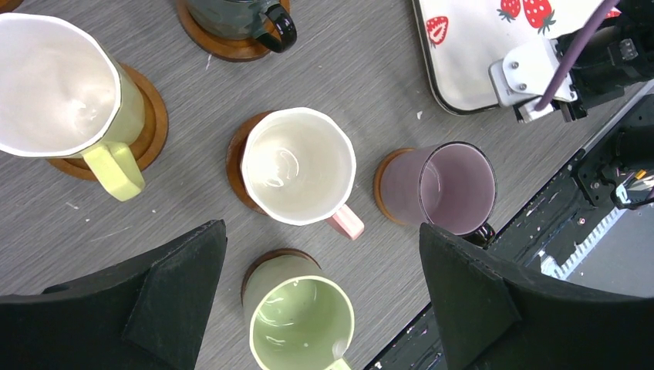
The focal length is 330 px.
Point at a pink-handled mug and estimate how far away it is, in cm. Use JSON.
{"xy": [298, 162], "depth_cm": 34.1}
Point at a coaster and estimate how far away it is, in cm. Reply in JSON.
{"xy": [146, 148], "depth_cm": 30.7}
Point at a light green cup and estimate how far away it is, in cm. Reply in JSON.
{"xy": [298, 308], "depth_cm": 35.4}
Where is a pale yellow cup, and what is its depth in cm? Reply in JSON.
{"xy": [71, 99], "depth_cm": 28.1}
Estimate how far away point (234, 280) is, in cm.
34.4
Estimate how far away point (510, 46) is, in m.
0.432
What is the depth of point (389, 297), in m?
0.397
